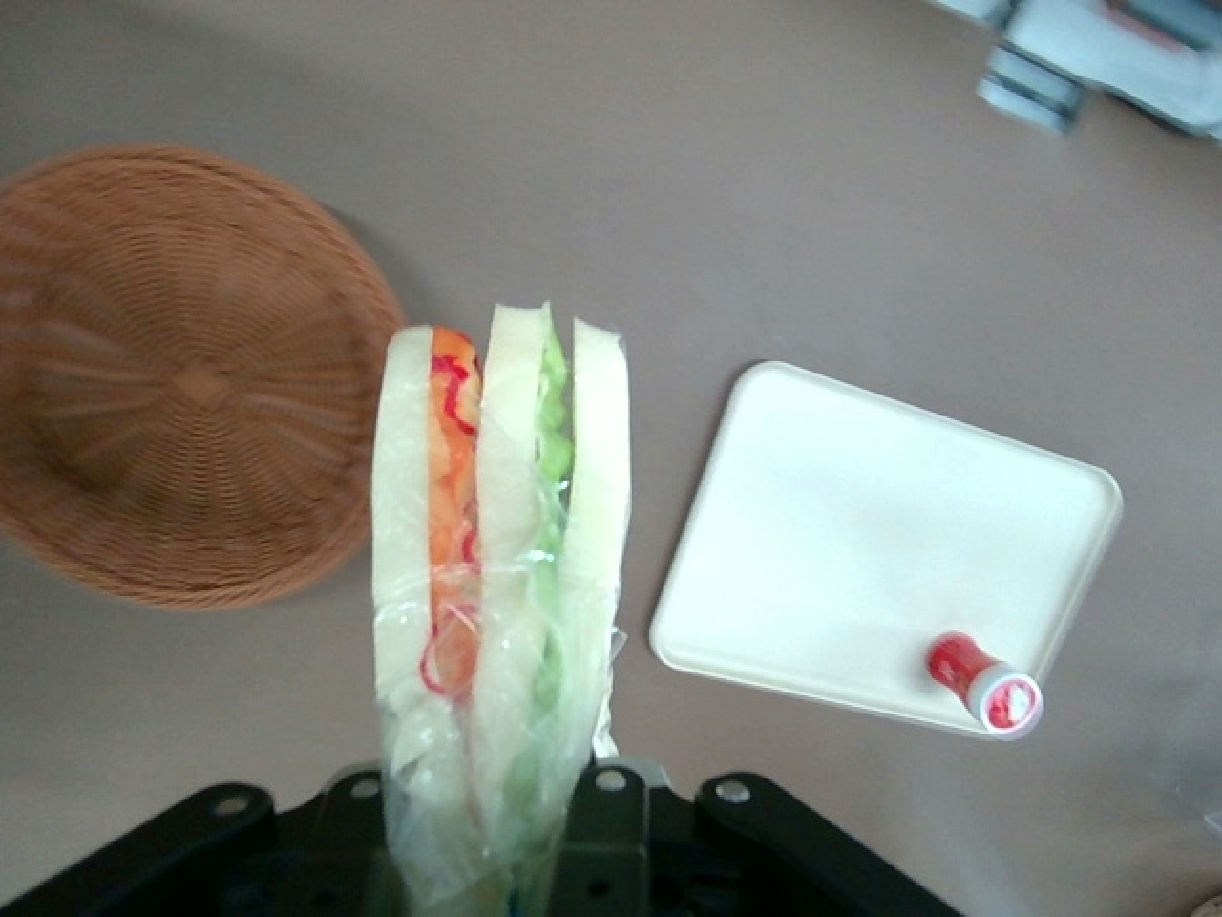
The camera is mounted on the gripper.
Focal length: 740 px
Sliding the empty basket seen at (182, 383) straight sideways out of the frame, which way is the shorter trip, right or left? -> left
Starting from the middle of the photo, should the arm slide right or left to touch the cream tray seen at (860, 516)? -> right
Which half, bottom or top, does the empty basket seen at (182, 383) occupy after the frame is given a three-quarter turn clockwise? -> bottom
